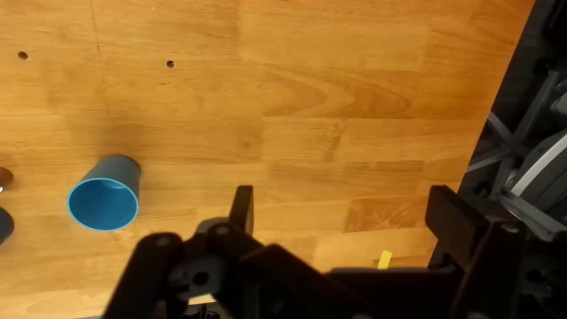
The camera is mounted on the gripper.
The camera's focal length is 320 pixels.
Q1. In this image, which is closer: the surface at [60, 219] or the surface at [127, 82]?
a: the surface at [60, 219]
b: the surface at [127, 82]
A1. b

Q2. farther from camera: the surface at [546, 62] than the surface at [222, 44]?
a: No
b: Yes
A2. b

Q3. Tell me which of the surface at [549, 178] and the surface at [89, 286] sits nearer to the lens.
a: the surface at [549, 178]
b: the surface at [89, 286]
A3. b

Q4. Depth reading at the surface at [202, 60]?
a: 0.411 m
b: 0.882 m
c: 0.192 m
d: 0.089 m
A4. a

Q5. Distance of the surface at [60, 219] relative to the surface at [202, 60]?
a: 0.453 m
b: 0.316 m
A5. b

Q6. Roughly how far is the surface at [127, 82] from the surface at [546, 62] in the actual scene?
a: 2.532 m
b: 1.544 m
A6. b

